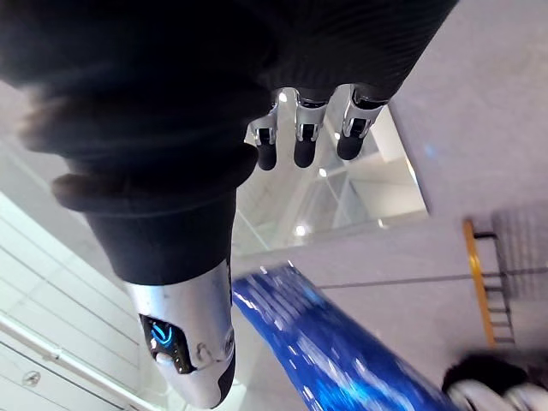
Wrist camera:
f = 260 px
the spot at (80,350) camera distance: 1326 millimetres
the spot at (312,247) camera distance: 783 millimetres
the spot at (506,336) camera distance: 783 millimetres
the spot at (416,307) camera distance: 817 millimetres
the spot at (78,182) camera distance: 50 millimetres
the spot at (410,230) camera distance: 625 millimetres
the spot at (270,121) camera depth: 160 millimetres
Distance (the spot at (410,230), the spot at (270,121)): 586 millimetres
